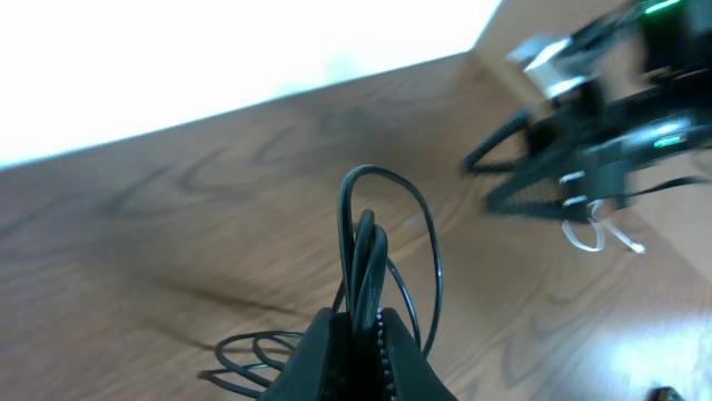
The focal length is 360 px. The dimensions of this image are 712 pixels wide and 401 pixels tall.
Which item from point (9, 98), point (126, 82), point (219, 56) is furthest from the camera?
point (219, 56)

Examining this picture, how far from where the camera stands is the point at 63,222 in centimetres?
41.2

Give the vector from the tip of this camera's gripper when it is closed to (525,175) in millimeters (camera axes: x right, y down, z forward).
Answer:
(123, -52, 169)

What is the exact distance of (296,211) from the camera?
524mm

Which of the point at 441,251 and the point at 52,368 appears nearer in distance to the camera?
the point at 52,368

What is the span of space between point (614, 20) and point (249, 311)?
1.432ft

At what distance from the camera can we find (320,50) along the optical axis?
607 millimetres

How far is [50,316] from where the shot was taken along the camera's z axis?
361mm

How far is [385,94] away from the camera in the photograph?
0.742 metres

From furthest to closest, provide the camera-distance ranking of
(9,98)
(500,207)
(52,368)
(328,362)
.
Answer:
(9,98) → (52,368) → (500,207) → (328,362)

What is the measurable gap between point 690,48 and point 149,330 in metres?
0.537

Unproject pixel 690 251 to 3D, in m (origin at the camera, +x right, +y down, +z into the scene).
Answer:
(0.710, 0.108, 0.767)

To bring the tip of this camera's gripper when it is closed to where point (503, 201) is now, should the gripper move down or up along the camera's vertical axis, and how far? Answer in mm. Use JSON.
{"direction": "up", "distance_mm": 33}

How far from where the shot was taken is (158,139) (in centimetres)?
51.1

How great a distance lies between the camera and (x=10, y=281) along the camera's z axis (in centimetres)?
36.7

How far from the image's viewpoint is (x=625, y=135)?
26.6 cm

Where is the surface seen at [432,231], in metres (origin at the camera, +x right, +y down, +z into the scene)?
(0.116, 0.048, 0.572)

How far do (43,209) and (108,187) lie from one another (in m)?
0.067

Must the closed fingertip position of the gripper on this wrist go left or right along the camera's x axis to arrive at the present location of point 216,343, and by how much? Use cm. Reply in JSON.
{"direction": "left", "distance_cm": 15.7}

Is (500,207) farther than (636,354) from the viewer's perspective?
No

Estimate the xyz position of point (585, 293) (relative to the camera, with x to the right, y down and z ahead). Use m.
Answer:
(0.395, 0.162, 0.625)

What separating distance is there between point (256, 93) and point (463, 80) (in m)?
0.523

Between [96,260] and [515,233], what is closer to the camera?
[96,260]

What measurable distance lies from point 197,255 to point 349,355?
41.1 centimetres

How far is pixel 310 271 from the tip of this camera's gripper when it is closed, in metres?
0.395

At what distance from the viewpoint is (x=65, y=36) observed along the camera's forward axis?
1.174 ft

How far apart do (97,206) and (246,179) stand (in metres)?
0.182
